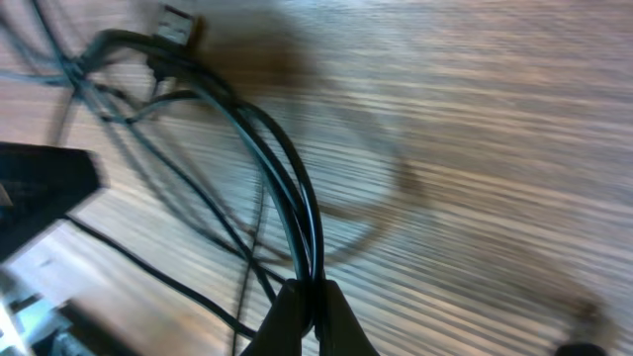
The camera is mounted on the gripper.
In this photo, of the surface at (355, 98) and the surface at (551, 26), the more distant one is the surface at (355, 98).
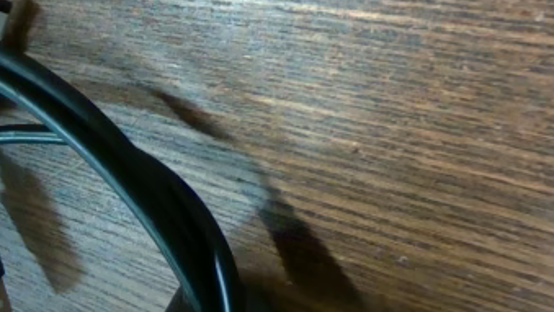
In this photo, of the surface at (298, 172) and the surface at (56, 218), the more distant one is the surface at (56, 218).
